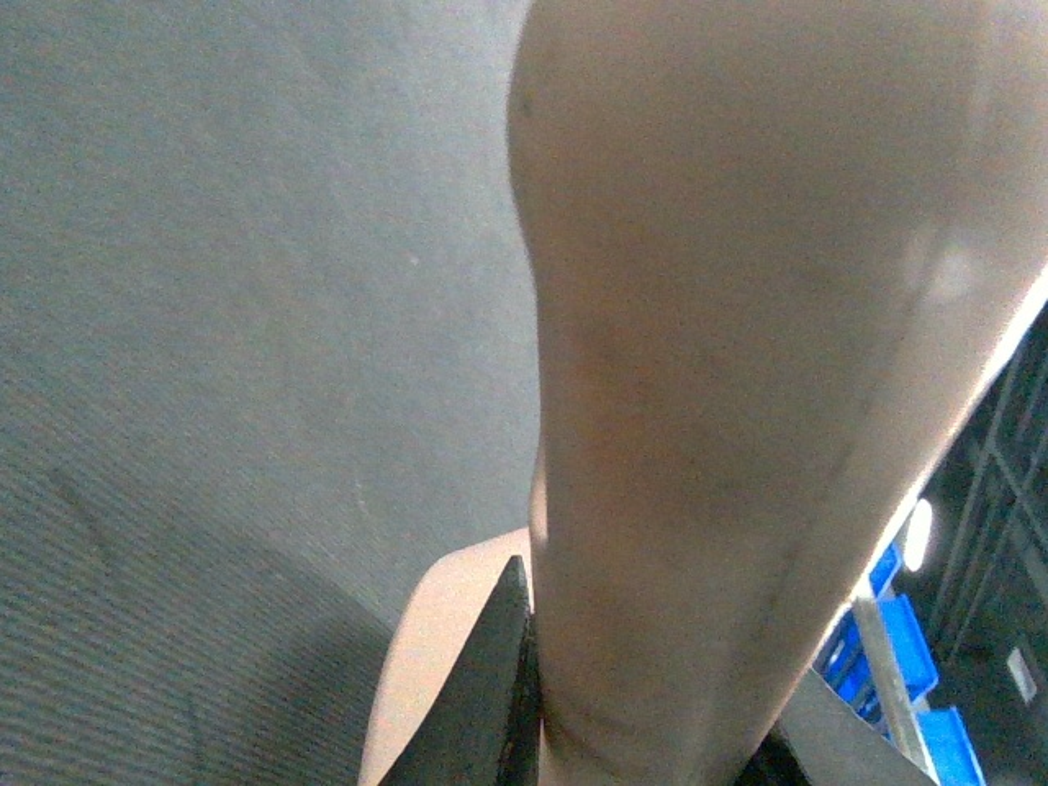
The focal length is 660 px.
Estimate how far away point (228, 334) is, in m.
0.21
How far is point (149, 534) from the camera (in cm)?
16.0
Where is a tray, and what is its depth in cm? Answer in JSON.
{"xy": [737, 326], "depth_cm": 4.4}
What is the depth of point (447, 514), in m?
0.30
